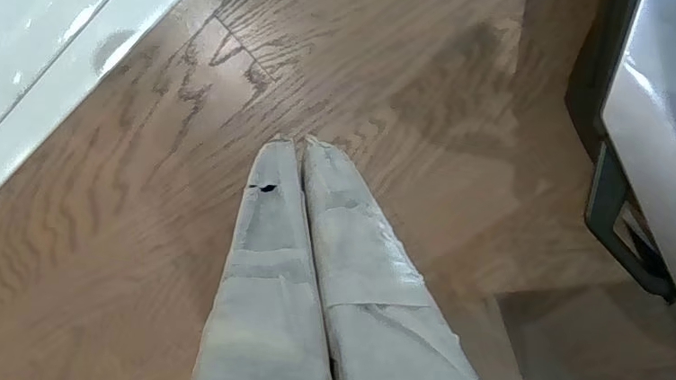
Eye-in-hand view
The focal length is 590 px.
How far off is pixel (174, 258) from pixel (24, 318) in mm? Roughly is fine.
380 mm
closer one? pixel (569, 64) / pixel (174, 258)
pixel (569, 64)
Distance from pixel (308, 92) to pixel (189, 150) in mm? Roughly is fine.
214 mm
